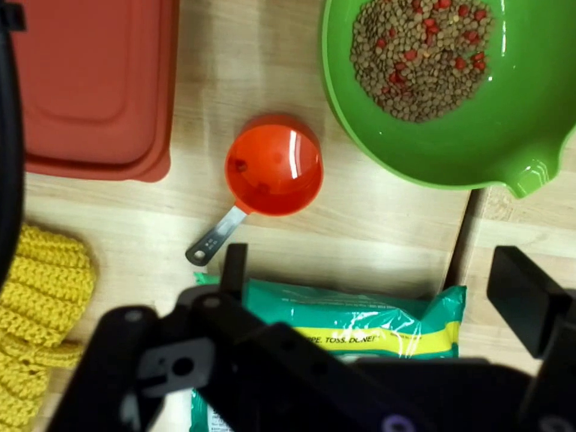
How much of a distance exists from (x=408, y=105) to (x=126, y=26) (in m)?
0.211

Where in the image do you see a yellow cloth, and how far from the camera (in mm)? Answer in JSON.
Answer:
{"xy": [38, 292], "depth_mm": 347}

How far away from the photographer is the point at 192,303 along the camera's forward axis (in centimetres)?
11.4

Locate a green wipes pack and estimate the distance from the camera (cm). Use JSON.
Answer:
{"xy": [350, 312], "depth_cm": 36.4}

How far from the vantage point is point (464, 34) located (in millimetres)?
338

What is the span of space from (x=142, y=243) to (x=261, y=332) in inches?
11.76

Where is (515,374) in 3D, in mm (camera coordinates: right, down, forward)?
(48, 33, 93)

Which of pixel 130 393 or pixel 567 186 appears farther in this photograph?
pixel 567 186

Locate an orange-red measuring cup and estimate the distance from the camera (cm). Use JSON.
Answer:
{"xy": [275, 165], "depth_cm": 35.7}

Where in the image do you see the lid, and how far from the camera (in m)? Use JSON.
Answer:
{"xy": [103, 78], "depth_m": 0.268}

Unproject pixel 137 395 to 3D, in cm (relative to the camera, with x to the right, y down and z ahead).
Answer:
(-3.1, 3.7, 9.0)

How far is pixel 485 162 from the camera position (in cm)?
32.3

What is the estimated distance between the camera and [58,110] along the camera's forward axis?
267mm

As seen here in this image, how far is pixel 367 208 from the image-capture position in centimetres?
38.2

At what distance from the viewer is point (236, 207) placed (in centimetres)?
35.8

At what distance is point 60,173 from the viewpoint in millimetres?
265

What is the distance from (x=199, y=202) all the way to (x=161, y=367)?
26.3cm

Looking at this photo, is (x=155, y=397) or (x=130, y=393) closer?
(x=130, y=393)

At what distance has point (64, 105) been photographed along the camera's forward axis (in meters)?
0.267

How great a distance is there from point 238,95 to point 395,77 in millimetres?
123

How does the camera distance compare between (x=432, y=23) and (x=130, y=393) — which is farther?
(x=432, y=23)
